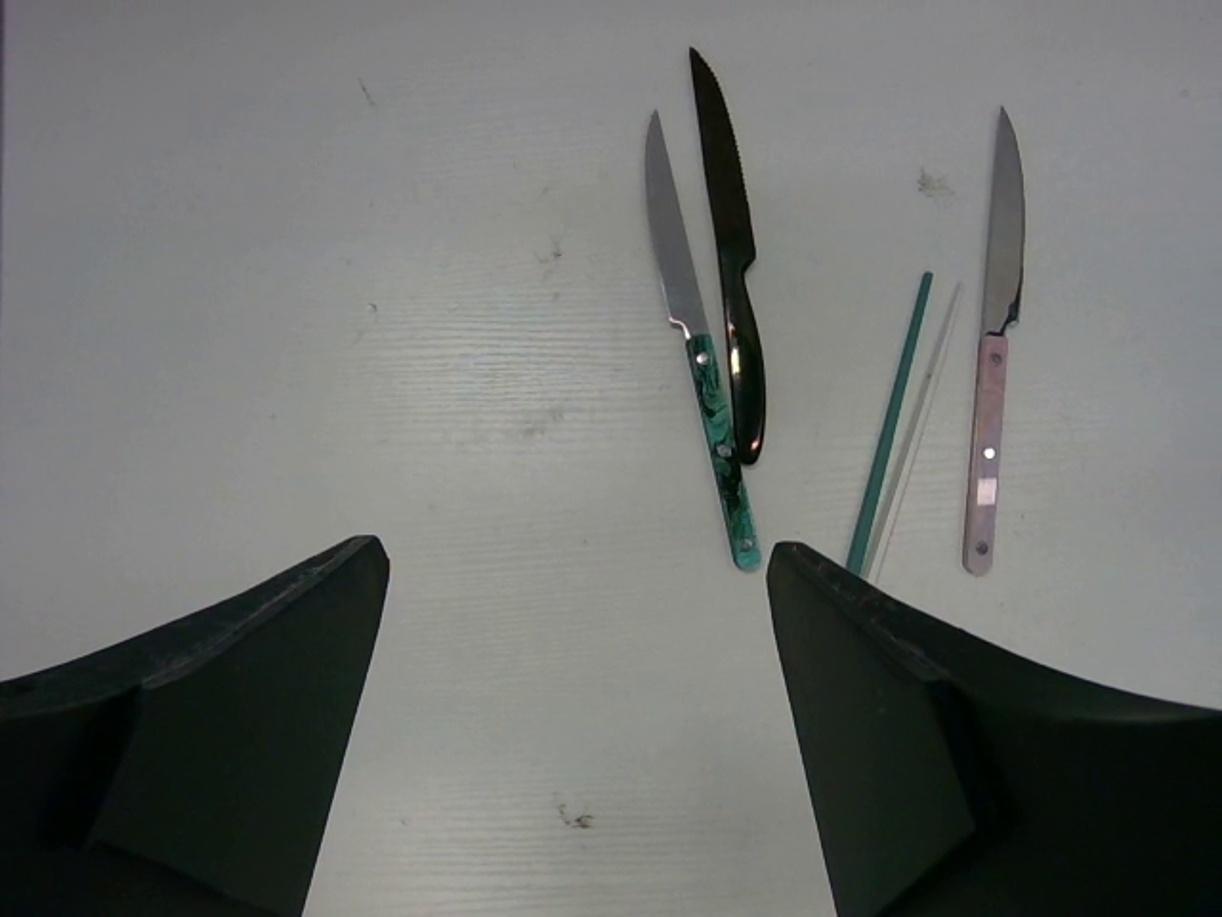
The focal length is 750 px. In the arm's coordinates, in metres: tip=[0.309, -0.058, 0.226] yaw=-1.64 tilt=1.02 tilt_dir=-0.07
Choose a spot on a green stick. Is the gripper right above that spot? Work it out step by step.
Green stick: at (892, 426)
Going straight down, the gripper lands at: (590, 568)
Error right in the image ≈ 0.145 m
Error up in the image ≈ 0.069 m
Image right, in the arm's axes = (cos(yaw), sin(yaw)) = (cos(-1.64), sin(-1.64)) = (-0.069, -0.998)
Image up, in the arm's axes = (-sin(yaw), cos(yaw)) = (0.998, -0.069)
Move = error right * image right + error up * image up = 0.145 * (-0.069, -0.998) + 0.069 * (0.998, -0.069) = (0.059, -0.149) m
Target = tip + move = (0.309, -0.058) + (0.059, -0.149) = (0.368, -0.207) m
Distance to move = sqrt(0.059^2 + (-0.149)^2) = 0.160 m
Lined up (within 0.02 m)? 0.160 >= 0.02, so no
